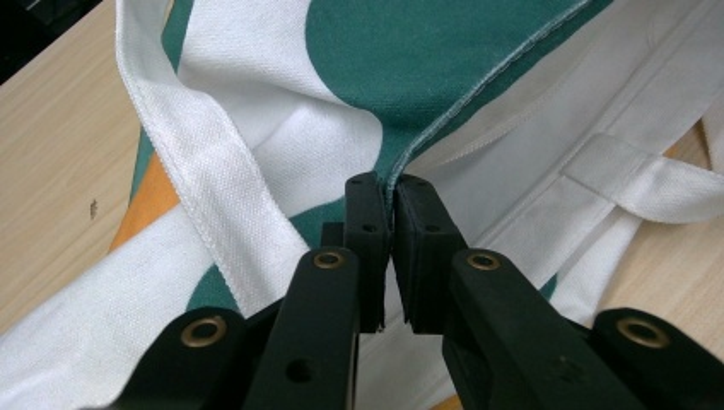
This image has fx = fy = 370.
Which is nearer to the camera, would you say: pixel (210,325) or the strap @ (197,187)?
pixel (210,325)
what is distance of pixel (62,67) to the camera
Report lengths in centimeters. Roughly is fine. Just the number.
33
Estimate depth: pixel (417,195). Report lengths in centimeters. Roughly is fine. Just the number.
10
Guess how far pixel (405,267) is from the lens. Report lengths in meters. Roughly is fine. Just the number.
0.09
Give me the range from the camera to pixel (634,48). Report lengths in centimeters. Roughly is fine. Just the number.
18
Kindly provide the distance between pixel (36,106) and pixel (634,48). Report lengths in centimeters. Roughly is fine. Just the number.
44
